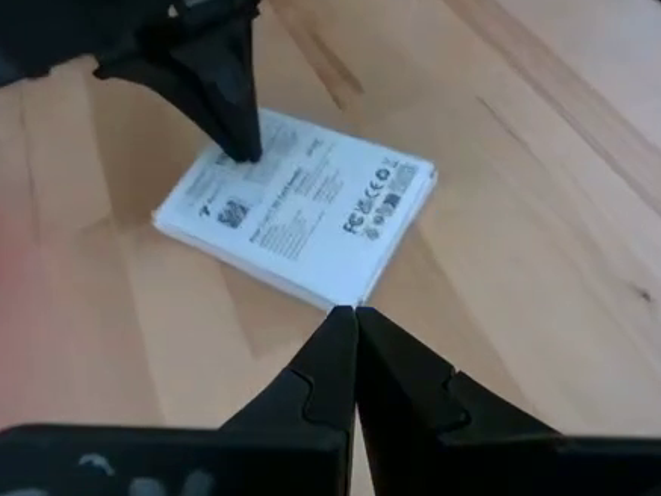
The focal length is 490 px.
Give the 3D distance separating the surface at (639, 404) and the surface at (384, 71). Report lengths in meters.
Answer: 0.207
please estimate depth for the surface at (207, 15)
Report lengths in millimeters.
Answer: 187
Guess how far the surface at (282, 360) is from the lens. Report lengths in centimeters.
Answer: 21.5
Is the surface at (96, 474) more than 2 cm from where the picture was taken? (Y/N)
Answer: Y
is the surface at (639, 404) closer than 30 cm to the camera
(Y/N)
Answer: Y
